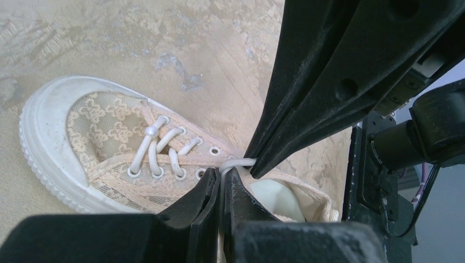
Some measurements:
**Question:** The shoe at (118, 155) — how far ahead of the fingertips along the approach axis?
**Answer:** 14 mm

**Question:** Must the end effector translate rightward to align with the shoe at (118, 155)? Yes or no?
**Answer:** no

